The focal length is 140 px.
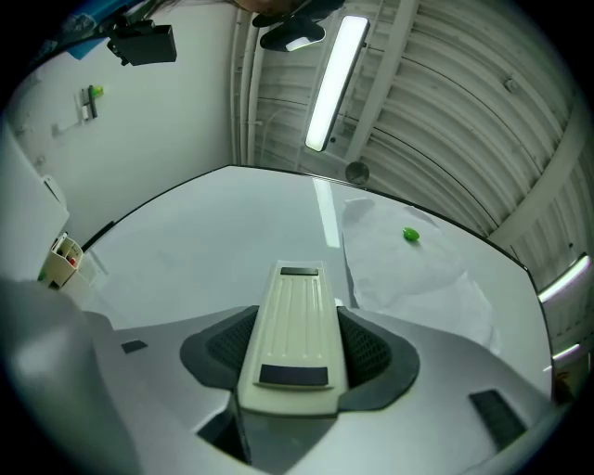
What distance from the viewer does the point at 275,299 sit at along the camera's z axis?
8.6 cm

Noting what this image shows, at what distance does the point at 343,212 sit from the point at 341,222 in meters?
0.025

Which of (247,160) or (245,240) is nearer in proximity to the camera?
(245,240)

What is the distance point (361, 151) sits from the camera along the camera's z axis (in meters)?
1.150

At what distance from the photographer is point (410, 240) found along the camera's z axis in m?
0.190

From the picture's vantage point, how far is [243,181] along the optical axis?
1.328 feet

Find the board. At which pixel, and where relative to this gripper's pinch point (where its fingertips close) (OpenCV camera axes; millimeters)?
[195,246], offset (-153, -38, 84)

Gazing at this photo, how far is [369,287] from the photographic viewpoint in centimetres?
13.4

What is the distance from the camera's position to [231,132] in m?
1.565

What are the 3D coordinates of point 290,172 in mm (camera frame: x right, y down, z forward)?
(-24, -223, 457)

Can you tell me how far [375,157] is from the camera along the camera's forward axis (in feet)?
3.904

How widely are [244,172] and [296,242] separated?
0.441 meters

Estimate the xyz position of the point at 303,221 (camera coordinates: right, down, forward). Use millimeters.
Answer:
(10, -26, 231)

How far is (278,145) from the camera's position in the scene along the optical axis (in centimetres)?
172.1

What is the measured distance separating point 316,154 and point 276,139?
67.1 centimetres

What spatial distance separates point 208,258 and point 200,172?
2196 mm

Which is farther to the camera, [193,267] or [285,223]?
[285,223]

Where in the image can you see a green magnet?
(410, 236)

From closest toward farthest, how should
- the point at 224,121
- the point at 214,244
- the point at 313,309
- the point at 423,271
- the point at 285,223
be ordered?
the point at 313,309 < the point at 423,271 < the point at 214,244 < the point at 285,223 < the point at 224,121
